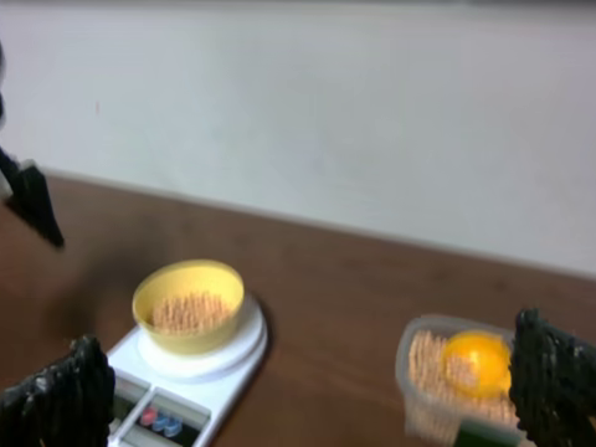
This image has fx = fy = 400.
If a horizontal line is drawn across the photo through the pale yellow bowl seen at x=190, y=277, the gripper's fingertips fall below it.
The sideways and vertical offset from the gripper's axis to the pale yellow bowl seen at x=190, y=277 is 5 in to the left and 8 in down.
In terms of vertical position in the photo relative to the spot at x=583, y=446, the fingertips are further up.
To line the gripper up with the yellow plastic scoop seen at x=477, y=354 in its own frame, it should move 7 in to the right and 9 in down.
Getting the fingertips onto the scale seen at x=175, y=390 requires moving 5 in to the left, 10 in down and 9 in forward.
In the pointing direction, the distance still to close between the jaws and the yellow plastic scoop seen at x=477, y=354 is 10 in.
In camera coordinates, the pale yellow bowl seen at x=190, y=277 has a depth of 19 in.
